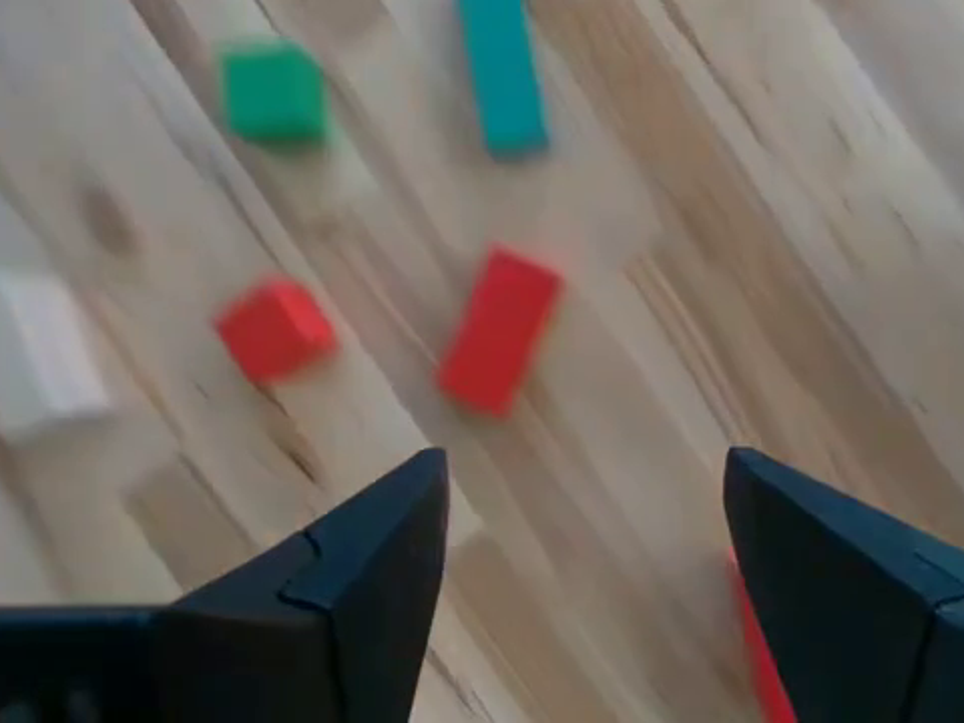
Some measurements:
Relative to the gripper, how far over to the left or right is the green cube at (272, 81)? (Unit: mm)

108 millimeters to the left

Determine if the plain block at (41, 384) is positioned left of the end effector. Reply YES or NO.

YES

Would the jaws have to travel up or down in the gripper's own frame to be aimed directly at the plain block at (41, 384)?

Down

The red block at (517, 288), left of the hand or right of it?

Left

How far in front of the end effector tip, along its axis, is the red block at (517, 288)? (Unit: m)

Approximately 0.15 meters

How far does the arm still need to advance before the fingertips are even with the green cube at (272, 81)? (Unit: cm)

Approximately 17 centimeters

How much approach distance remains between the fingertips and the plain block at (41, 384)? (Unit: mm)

Approximately 170 millimeters

